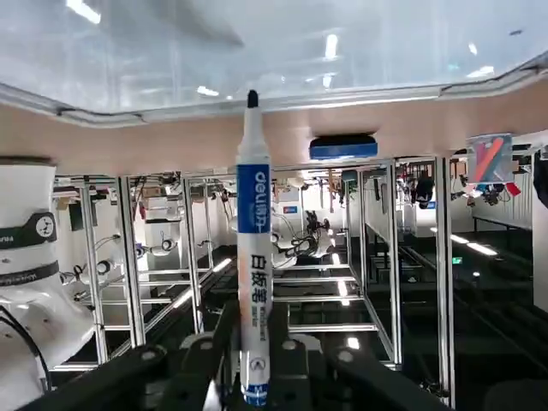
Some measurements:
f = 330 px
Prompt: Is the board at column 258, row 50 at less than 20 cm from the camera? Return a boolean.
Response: true

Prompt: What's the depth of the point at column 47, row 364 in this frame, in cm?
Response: 59.3 cm

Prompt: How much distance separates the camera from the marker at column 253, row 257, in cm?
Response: 13.5 cm

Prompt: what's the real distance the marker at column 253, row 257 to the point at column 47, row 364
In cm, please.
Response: 66.2 cm

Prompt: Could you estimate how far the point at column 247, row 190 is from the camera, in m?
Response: 0.132 m

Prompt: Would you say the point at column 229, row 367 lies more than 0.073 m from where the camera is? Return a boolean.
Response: true

